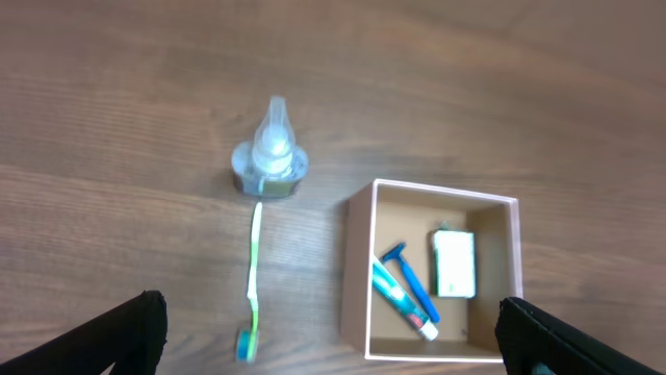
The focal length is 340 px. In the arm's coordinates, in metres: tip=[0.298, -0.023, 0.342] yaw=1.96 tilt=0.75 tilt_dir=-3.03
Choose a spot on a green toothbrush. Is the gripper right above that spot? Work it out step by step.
Green toothbrush: pixel (248, 334)
Where the gripper would land: (263, 285)
Offset right in the image: about -0.015 m
Offset up in the image: about -0.057 m
Image right, in the arm's axes = (cos(yaw), sin(yaw)) = (cos(1.96), sin(1.96)) = (-0.379, 0.925)
Image up, in the arm's axes = (-sin(yaw), cos(yaw)) = (-0.925, -0.379)
Move = offset right * image right + offset up * image up = -0.015 * (-0.379, 0.925) + (-0.057) * (-0.925, -0.379) = (0.058, 0.008) m
New position = tip + move = (0.298, -0.023) + (0.058, 0.008) = (0.356, -0.015) m
Length of the move = sqrt(0.058^2 + 0.008^2) = 0.059 m
Lined up (within 0.02 m)? 0.059 >= 0.02, so no
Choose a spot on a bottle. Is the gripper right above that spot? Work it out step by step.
Bottle: pixel (269, 160)
Where the gripper would land: (263, 285)
Offset right in the image: about -0.009 m
Offset up in the image: about 0.118 m
Image right, in the arm's axes = (cos(yaw), sin(yaw)) = (cos(1.96), sin(1.96)) = (-0.379, 0.925)
Image up, in the arm's axes = (-sin(yaw), cos(yaw)) = (-0.925, -0.379)
Move = offset right * image right + offset up * image up = -0.009 * (-0.379, 0.925) + 0.118 * (-0.925, -0.379) = (-0.106, -0.053) m
New position = tip + move = (0.298, -0.023) + (-0.106, -0.053) = (0.192, -0.076) m
Length of the move = sqrt((-0.106)^2 + (-0.053)^2) = 0.119 m
Lined up (within 0.02 m)? 0.119 >= 0.02, so no
